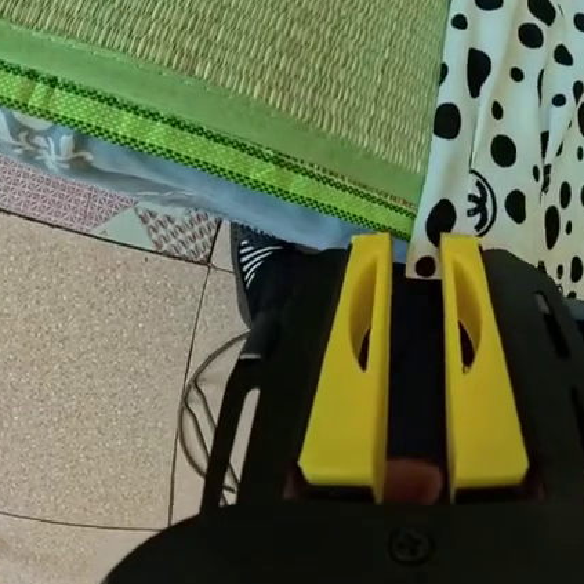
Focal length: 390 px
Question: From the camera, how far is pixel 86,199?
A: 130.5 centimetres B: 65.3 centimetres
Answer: B

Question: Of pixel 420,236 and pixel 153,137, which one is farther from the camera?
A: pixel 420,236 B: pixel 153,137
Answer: A

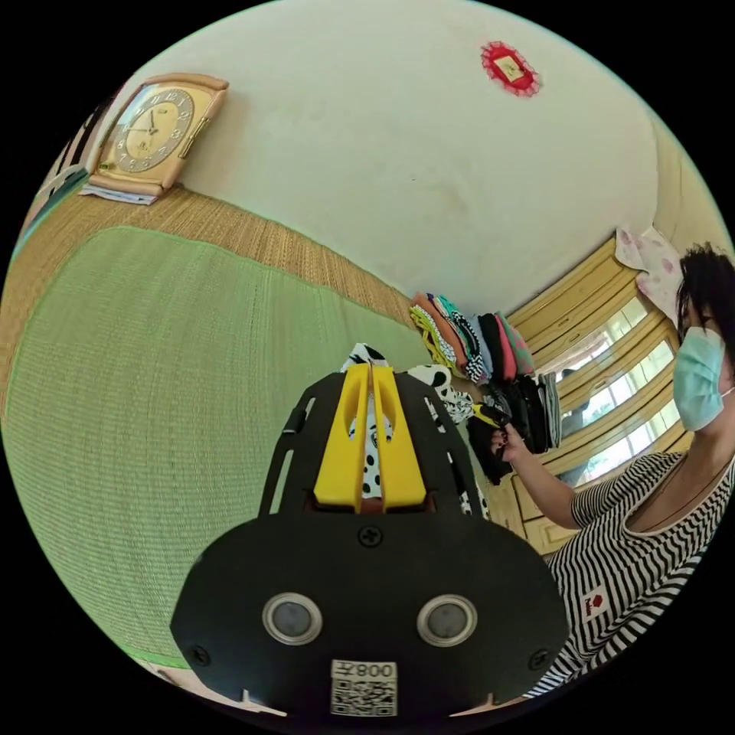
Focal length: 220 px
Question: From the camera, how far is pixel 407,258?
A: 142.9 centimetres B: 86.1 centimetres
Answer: B

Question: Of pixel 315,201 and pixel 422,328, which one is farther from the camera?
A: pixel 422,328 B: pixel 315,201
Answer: A

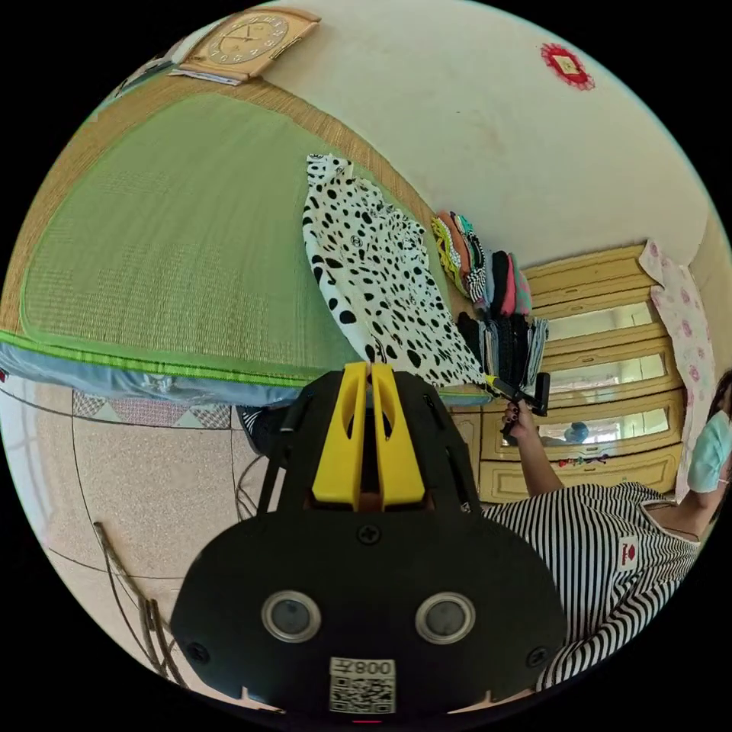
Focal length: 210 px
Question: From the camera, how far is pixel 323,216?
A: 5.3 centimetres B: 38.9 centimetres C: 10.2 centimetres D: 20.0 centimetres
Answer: B

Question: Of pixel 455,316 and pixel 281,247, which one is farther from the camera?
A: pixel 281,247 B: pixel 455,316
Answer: B

